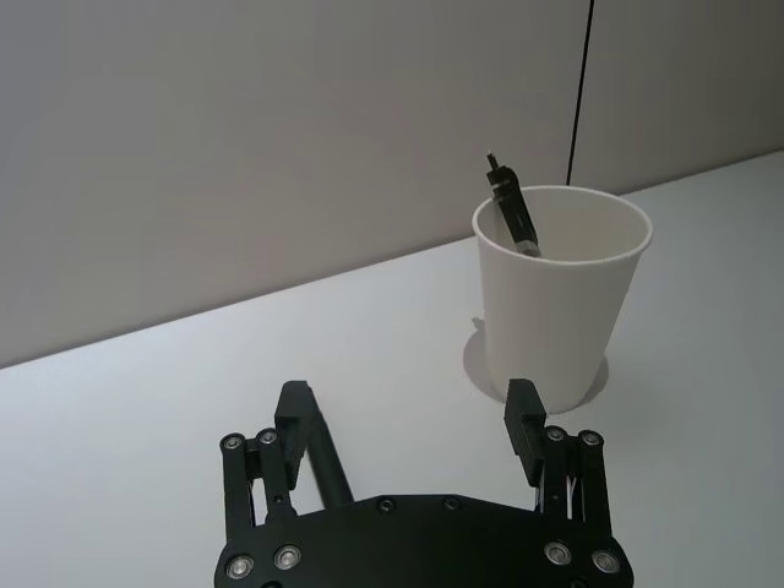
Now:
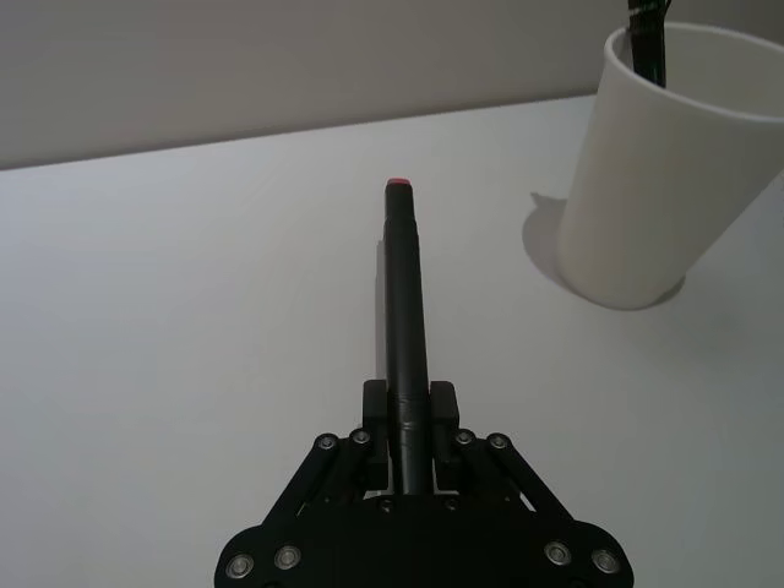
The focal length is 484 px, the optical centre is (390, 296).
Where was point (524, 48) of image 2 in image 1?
[459, 197]
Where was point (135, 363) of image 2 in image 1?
[135, 508]
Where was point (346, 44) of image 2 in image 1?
[308, 219]
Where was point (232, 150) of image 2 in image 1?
[223, 313]
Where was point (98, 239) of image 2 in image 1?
[112, 404]
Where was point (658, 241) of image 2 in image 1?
[551, 355]
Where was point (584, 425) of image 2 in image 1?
hidden
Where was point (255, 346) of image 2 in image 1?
hidden
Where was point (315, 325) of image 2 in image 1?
hidden
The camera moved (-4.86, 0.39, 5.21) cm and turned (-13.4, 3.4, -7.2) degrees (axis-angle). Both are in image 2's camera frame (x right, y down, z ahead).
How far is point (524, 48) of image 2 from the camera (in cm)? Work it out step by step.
In image 1: (459, 197)
Lens distortion: small
With the camera's turn undone = (459, 197) rotated by (13.4, -3.4, 7.2) degrees = (454, 81)
Shift in x = 454 - 524 = -70 px
Pixels from centre = 454 - 390 = 64 px
Depth = (focal length * move right - pixels from centre * move ahead) / shift = (484 * (-4.86) - 64 * 5.21) / (-70) = (-2352.24 - 333.44) / (-70) = -2685.68 / (-70) = 38.4 cm
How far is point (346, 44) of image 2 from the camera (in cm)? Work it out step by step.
In image 1: (308, 219)
Lens distortion: small
With the camera's turn undone = (308, 219) rotated by (13.4, -3.4, 7.2) degrees = (290, 82)
Shift in x = 290 - 346 = -56 px
Pixels from centre = 290 - 390 = -100 px
Depth = (focal length * move right - pixels from centre * move ahead) / shift = (484 * (-4.86) - (-100) * 5.21) / (-56) = (-2352.24 - (-521)) / (-56) = -1831.24 / (-56) = 32.7 cm
